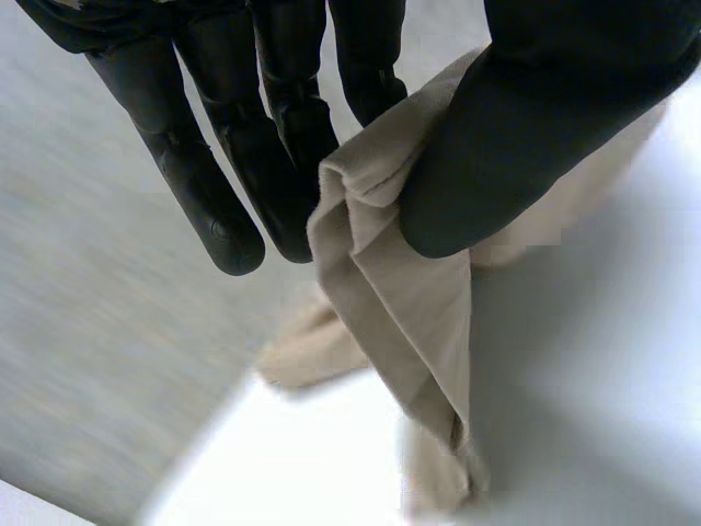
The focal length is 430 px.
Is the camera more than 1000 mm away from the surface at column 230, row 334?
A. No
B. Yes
A
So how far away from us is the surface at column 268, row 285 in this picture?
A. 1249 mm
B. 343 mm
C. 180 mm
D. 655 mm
D
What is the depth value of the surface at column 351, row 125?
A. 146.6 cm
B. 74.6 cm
B
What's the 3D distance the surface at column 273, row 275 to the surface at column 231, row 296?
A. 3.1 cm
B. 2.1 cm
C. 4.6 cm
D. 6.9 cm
D
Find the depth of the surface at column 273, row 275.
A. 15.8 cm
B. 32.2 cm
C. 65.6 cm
C
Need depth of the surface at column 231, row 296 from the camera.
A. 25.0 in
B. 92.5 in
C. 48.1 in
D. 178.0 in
A
